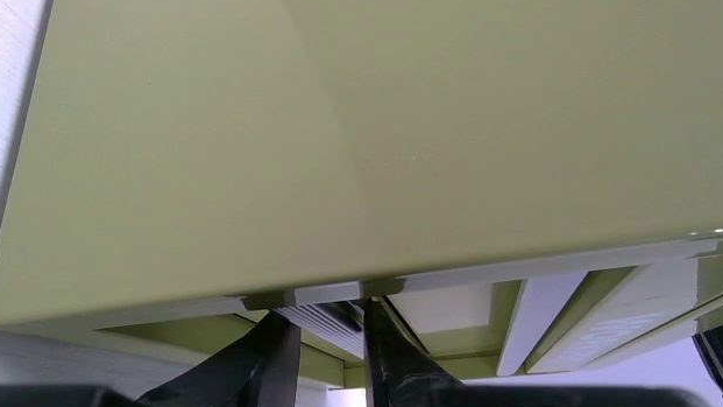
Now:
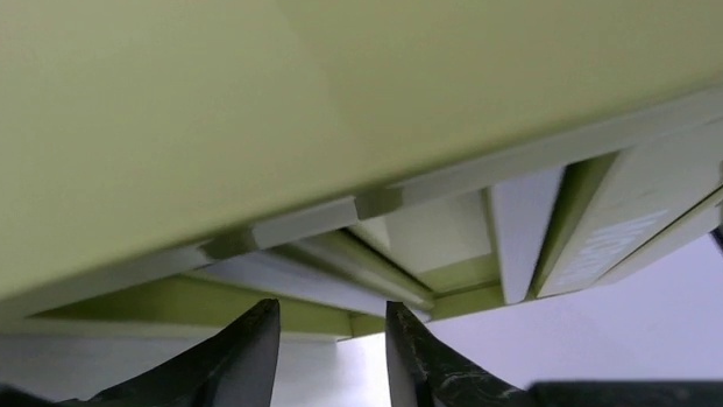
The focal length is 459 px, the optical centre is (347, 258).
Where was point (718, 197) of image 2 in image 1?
[708, 308]
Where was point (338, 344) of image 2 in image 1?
[328, 393]
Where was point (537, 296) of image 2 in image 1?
[527, 372]
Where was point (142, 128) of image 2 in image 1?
[246, 187]
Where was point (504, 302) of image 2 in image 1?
[495, 373]
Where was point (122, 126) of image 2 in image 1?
[228, 182]
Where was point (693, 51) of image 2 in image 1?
[706, 206]
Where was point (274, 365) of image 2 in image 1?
on the gripper
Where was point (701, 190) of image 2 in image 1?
[695, 301]
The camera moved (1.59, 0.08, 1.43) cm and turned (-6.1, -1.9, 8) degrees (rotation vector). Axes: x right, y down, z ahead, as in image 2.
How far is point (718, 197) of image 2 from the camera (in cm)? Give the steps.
Match in image 1: (708, 308)
Lens distortion: small
With the camera's turn undone = (708, 308) rotated by (6.1, 1.9, -8) degrees = (733, 207)
Parallax in x = 733 - 718 = 15 px
Pixels from centre = 733 - 347 = 386 px
Depth = (focal length · move right - pixels from centre · move ahead) / parallax = (459 · 1.59 - 386 · 1.43) / 15 = (729.81 - 551.98) / 15 = 177.83 / 15 = 11.9 cm
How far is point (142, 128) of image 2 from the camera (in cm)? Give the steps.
Match in image 1: (246, 187)
Lens distortion: small
With the camera's turn undone = (246, 187) rotated by (6.1, 1.9, -8) degrees = (247, 151)
Parallax in x = 247 - 142 = 105 px
Pixels from centre = 247 - 347 = -100 px
Depth = (focal length · move right - pixels from centre · move ahead) / parallax = (459 · 1.59 - (-100) · 1.43) / 105 = (729.81 - (-143)) / 105 = 872.81 / 105 = 8.3 cm
